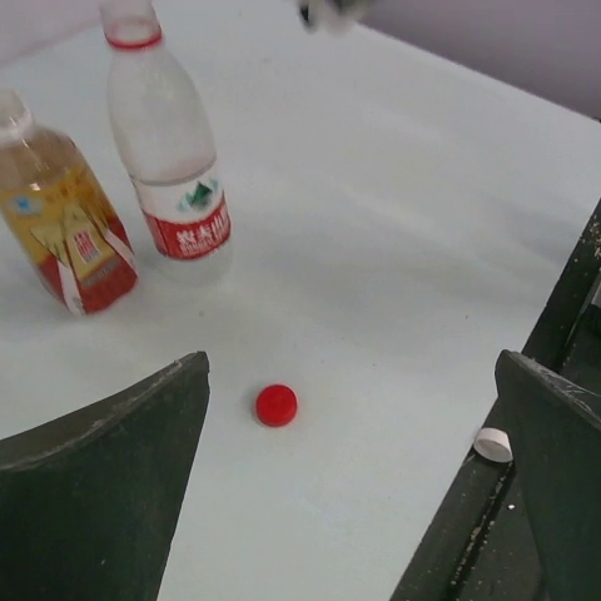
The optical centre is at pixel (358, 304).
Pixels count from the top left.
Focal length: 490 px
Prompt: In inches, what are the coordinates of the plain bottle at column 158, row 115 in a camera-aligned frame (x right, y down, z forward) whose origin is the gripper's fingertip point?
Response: (-4.8, -5.3, 5.9)

